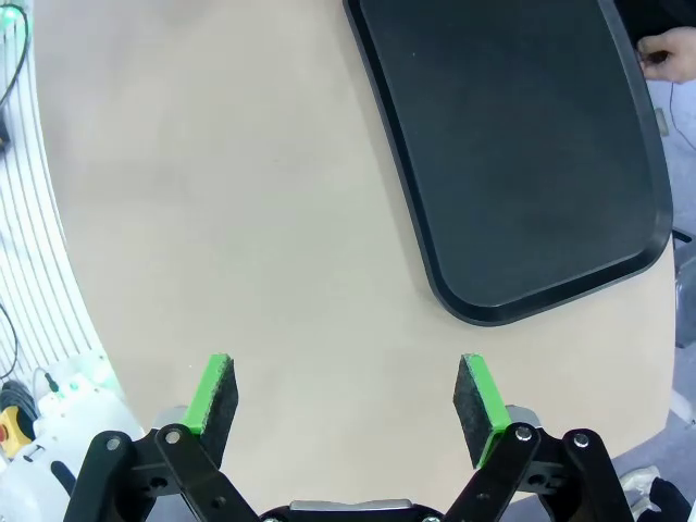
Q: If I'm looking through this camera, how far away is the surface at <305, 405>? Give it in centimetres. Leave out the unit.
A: 35.4
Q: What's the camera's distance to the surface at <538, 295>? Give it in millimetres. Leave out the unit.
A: 324
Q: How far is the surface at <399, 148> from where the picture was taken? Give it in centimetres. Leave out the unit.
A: 29.7
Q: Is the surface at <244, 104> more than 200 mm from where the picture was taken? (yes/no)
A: yes
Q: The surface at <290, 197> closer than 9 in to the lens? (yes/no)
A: no
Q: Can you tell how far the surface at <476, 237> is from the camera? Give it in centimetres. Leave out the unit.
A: 31.7
